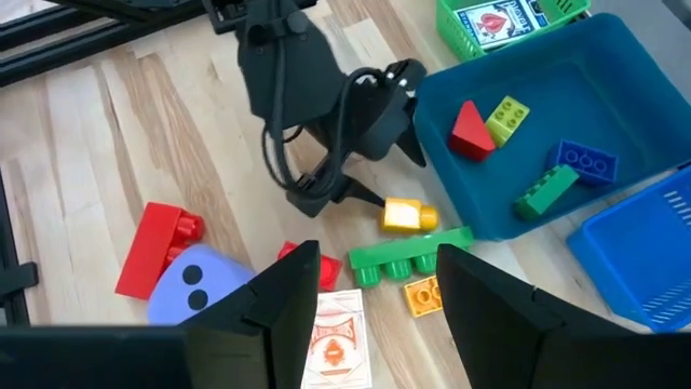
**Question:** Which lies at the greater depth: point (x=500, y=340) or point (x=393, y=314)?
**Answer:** Point (x=393, y=314).

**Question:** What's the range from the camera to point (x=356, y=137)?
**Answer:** 27.2 cm.

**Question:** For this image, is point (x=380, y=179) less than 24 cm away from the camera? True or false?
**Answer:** False.

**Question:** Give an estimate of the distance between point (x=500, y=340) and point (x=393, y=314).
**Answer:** 30.8 cm.

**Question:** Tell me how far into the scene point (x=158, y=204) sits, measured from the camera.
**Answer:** 36.6 cm.

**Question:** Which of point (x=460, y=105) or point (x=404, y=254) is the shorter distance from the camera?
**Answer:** Point (x=404, y=254).

